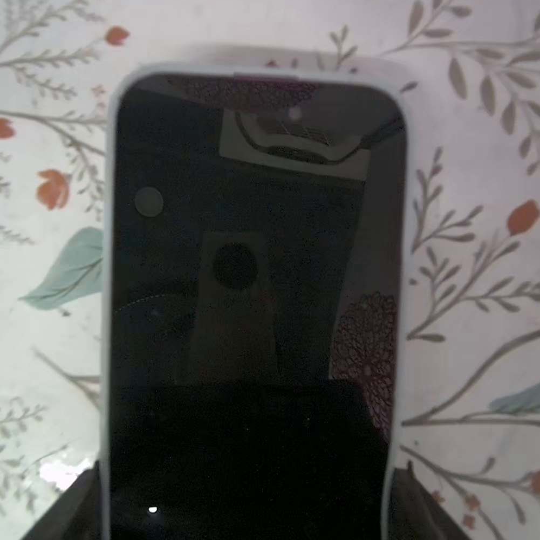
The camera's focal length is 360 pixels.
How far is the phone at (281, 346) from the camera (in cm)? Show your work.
Real span ~ 8.0 cm
Edge pixels: (104, 339), (396, 352)
Span in the image = sqrt((396 - 104)**2 + (352 - 339)**2) = 292 px
Distance from the camera = focal length * real span / span in the image = 360 * 8.0 / 292 = 9.9 cm
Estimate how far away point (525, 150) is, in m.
0.103
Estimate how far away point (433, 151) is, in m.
0.105
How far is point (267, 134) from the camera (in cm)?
9.8
